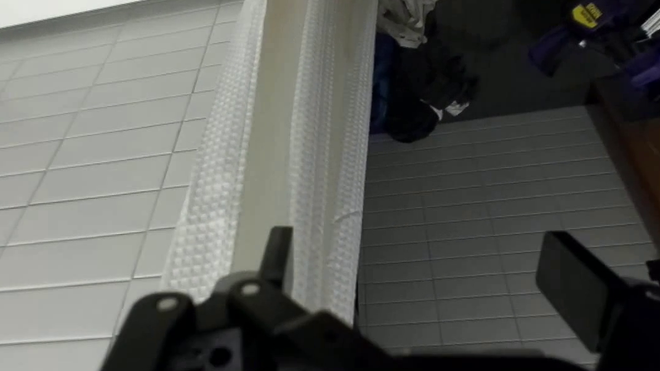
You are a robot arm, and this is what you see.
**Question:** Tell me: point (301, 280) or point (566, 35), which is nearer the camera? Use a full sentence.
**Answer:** Weighing point (301, 280) against point (566, 35) for camera distance, the nearer is point (301, 280).

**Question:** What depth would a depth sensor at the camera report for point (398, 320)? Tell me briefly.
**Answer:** The camera sees point (398, 320) at a depth of 1.47 metres.

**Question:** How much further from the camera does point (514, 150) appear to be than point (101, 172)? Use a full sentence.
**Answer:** The offset in depth of point (514, 150) relative to point (101, 172) is 1.11 metres.

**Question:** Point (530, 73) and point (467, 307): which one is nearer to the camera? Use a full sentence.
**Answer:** The nearer to the camera, of point (530, 73) and point (467, 307), is point (467, 307).

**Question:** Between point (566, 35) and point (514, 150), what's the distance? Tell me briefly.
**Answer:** Point (566, 35) and point (514, 150) are 1.25 metres apart.

